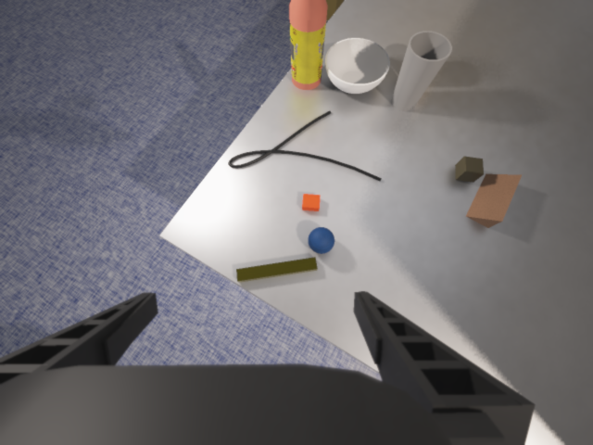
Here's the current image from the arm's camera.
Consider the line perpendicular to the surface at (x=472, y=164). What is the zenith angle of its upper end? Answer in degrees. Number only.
0
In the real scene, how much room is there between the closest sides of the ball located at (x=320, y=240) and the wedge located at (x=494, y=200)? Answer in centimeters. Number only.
23
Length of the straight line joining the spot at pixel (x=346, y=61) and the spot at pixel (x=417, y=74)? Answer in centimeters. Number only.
17
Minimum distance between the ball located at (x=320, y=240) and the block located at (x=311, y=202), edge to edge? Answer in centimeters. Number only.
4
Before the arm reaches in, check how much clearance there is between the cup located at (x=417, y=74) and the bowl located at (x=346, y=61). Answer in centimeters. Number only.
2
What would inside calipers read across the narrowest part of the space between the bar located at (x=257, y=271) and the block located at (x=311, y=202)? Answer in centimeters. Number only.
8
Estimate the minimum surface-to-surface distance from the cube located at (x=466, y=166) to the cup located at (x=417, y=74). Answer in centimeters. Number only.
14
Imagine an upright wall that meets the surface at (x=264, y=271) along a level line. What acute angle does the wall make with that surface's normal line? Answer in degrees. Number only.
1
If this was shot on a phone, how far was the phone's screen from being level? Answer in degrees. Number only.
20
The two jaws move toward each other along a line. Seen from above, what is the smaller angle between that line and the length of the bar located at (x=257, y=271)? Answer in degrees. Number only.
8
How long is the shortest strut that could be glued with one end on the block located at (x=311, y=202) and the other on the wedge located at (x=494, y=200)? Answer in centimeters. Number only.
24
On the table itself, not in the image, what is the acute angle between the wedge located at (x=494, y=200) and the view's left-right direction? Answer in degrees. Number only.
57
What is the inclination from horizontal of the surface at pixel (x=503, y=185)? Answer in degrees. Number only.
40
